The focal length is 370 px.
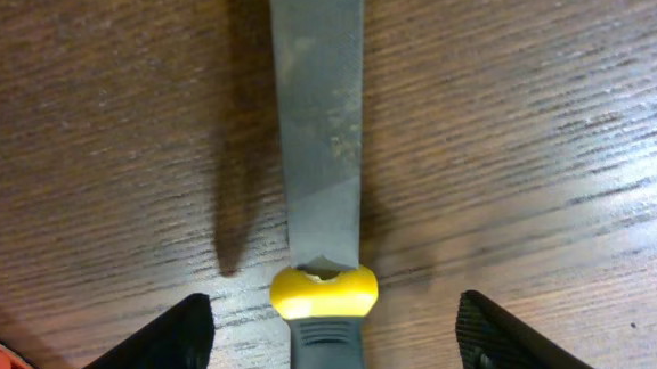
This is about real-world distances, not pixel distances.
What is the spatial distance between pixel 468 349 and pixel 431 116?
5.7 cm

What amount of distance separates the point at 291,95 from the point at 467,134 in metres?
0.040

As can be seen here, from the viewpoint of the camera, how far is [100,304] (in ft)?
0.364

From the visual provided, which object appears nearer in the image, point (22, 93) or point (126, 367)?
point (126, 367)

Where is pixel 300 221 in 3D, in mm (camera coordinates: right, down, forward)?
(-6, 8, 80)

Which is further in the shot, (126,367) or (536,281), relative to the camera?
(536,281)

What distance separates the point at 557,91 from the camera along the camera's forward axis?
0.076 meters

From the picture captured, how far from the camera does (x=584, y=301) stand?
0.101 metres

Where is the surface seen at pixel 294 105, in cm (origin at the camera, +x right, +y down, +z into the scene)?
(-0.6, -1.5, 7.0)

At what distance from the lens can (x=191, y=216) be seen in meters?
0.095

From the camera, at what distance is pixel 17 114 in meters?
0.085

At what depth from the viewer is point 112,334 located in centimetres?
11.6

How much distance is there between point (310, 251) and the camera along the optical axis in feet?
0.273

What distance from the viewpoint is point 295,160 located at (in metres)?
0.075

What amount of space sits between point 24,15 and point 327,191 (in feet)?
0.232

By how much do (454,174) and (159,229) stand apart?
0.076 meters

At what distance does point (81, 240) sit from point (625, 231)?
141 millimetres

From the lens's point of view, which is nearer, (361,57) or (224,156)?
(361,57)

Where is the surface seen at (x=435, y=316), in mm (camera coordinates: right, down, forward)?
(31, 38, 106)

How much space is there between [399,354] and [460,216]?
0.052 meters

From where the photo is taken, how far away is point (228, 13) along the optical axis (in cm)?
7.2
